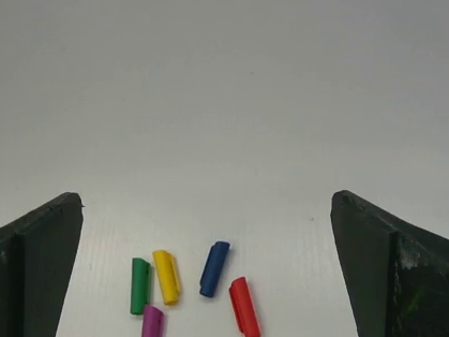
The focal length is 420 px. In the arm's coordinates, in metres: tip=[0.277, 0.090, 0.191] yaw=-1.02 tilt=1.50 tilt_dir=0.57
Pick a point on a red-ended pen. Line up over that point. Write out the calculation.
Red-ended pen: at (240, 295)
Going straight down, the gripper lands at: (264, 319)
Offset right in the picture ≈ -0.015 m
Offset up in the picture ≈ 0.015 m
Picture right, in the arm's axes = (cos(yaw), sin(yaw)) = (cos(-1.02), sin(-1.02)) = (0.523, -0.852)
Picture up, in the arm's axes = (-sin(yaw), cos(yaw)) = (0.852, 0.523)
Move = offset right · picture right + offset up · picture up = -0.015 · (0.523, -0.852) + 0.015 · (0.852, 0.523) = (0.005, 0.021) m
Target = tip + move = (0.277, 0.090) + (0.005, 0.021) = (0.282, 0.111) m
Length of the move = √(0.005² + 0.021²) = 0.022 m
Lined up before moving (within 0.02 m)? 0.022 ≥ 0.02, so no
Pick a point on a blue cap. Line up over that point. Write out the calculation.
Blue cap: at (219, 251)
Going straight down, the gripper lands at: (264, 319)
Offset right in the picture ≈ -0.030 m
Offset up in the picture ≈ 0.049 m
Picture right, in the arm's axes = (cos(yaw), sin(yaw)) = (cos(-1.02), sin(-1.02)) = (0.523, -0.852)
Picture up, in the arm's axes = (-sin(yaw), cos(yaw)) = (0.852, 0.523)
Move = offset right · picture right + offset up · picture up = -0.030 · (0.523, -0.852) + 0.049 · (0.852, 0.523) = (0.026, 0.051) m
Target = tip + move = (0.277, 0.090) + (0.026, 0.051) = (0.303, 0.141) m
Length of the move = √(0.026² + 0.051²) = 0.057 m
Lined up before moving (within 0.02 m)? 0.057 ≥ 0.02, so no
